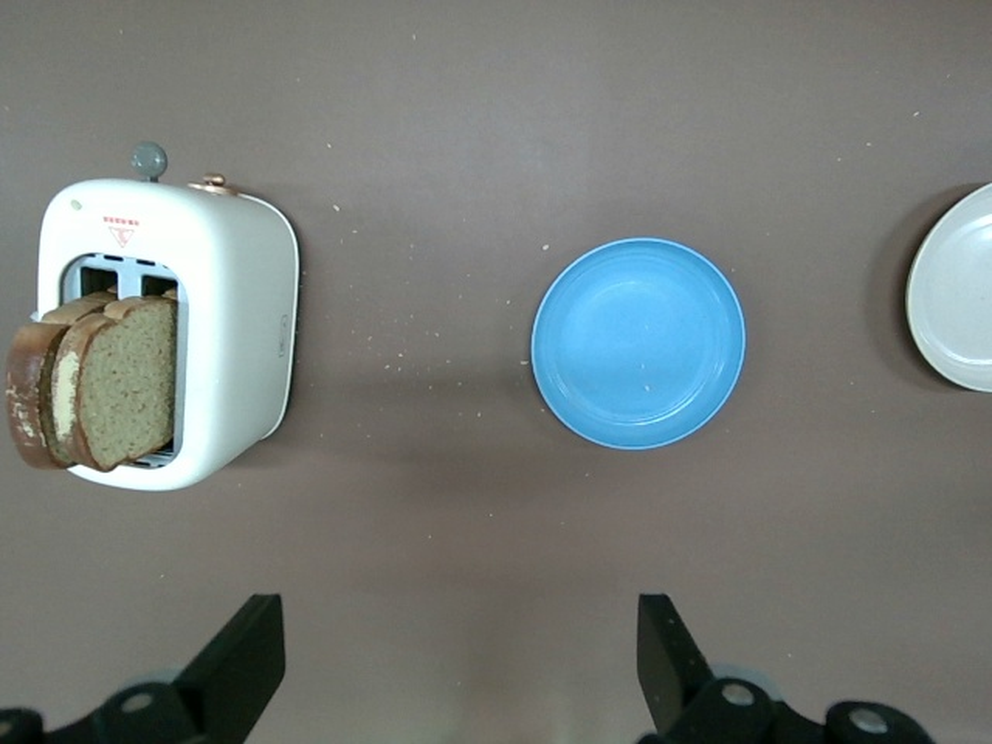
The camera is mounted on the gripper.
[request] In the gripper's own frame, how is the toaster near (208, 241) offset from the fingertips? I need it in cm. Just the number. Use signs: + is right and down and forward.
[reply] (-18.9, -13.4, 25.3)
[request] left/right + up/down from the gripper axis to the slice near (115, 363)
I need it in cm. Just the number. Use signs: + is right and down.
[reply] (-23.5, -5.3)
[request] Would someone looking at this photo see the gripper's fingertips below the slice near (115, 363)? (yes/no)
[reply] yes
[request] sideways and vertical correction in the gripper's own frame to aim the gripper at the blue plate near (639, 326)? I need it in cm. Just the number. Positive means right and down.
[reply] (14.1, -7.6)
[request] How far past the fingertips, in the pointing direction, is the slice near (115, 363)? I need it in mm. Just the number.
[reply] 218
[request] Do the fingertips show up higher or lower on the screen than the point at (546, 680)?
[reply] higher
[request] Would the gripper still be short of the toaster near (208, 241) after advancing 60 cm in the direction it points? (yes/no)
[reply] no
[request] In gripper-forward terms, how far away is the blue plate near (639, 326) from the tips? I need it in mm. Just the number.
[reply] 415
